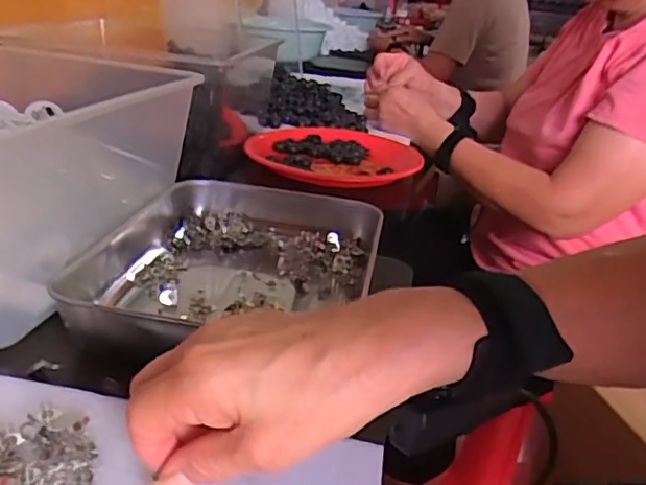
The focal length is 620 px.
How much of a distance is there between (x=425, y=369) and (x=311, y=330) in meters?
0.05

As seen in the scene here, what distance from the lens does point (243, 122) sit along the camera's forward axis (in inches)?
36.51

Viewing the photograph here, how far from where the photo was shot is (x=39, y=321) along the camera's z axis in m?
0.41

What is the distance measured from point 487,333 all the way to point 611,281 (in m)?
0.07

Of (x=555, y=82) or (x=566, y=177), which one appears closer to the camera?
(x=566, y=177)

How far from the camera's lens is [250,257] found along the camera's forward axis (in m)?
0.57

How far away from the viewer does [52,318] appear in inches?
16.19

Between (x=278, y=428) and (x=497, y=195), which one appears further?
(x=497, y=195)

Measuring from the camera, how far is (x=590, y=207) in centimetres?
82.3

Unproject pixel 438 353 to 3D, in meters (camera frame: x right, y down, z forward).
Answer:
(0.049, 0.047, 0.262)

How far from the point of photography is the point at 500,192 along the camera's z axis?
33.22 inches

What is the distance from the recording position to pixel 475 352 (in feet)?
0.89

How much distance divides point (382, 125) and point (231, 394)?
2.619 feet

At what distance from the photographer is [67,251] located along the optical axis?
43.2cm

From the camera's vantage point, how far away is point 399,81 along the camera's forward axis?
1.00m

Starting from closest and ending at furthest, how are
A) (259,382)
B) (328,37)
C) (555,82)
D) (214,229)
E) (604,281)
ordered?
1. (259,382)
2. (604,281)
3. (214,229)
4. (555,82)
5. (328,37)

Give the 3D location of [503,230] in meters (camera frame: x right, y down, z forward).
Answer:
(0.275, -0.018, 0.941)

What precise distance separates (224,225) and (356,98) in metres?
0.74

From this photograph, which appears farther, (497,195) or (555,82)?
(555,82)

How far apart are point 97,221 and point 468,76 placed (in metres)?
1.40

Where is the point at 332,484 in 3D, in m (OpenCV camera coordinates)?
(0.005, 0.117, 0.300)

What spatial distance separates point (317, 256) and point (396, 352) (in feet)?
0.99

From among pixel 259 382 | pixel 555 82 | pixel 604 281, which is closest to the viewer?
pixel 259 382
